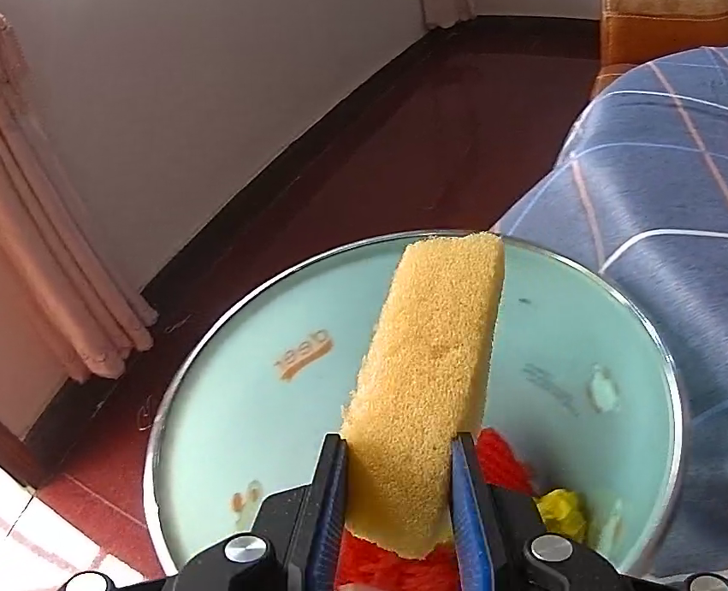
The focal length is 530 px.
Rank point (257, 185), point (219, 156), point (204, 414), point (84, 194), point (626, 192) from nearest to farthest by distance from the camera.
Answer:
point (204, 414) → point (626, 192) → point (84, 194) → point (219, 156) → point (257, 185)

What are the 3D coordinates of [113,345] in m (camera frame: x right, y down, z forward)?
(-0.493, 0.094, 0.952)

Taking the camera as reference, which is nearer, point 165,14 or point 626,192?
point 626,192

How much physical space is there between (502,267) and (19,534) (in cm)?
117.0

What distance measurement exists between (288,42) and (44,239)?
3.419ft

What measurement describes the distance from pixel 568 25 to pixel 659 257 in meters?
2.635

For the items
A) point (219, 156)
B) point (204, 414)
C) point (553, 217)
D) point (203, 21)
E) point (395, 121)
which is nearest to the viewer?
point (204, 414)

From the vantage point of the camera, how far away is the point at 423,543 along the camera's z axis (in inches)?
4.39

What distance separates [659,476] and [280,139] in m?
1.564

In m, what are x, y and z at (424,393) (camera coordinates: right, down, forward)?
(0.015, 0.024, 0.125)

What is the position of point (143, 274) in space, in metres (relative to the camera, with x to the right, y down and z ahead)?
(-0.527, -0.053, 1.185)

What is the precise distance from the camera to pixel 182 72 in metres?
1.167

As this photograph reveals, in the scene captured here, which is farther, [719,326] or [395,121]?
[395,121]

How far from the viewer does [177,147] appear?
3.978ft

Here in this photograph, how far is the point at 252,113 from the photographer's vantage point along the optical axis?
143.6 cm

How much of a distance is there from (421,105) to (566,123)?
0.577 metres

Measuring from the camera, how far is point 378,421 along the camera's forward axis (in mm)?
124

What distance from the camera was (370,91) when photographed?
1.970 meters

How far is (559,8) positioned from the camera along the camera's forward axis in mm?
2260

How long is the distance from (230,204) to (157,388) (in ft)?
1.845

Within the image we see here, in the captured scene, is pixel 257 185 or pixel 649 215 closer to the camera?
pixel 649 215

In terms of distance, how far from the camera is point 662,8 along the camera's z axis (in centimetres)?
92.2

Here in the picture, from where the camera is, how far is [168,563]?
165 millimetres
